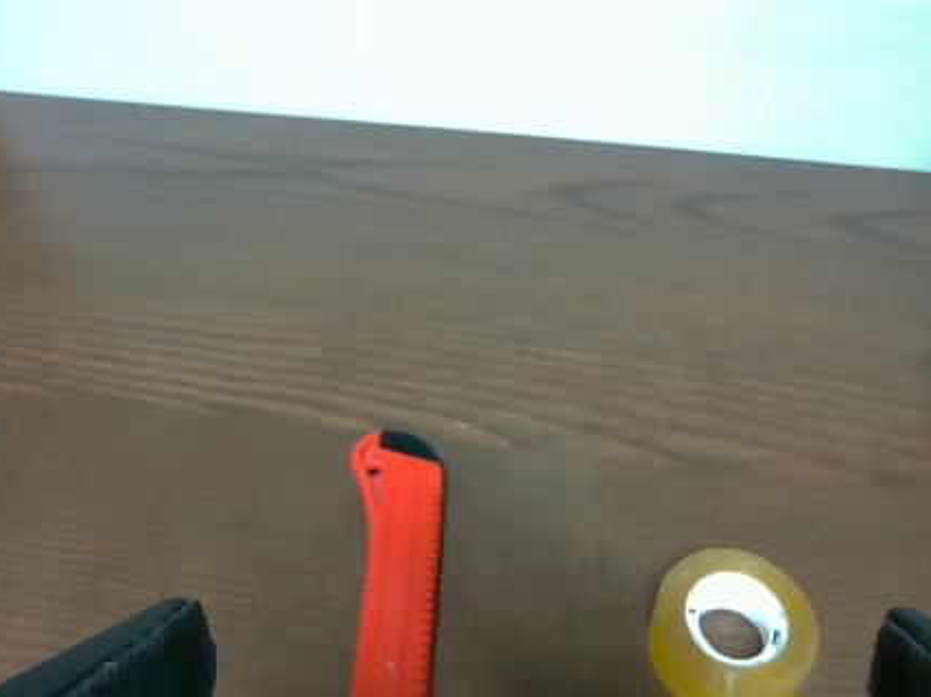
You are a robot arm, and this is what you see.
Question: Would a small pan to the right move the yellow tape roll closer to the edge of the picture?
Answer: No.

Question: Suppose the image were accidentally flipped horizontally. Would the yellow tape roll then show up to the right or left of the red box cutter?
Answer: Left.

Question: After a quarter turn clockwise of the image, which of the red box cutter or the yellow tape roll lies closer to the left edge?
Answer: The yellow tape roll.

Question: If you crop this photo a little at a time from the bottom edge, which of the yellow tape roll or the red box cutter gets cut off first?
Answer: The yellow tape roll.

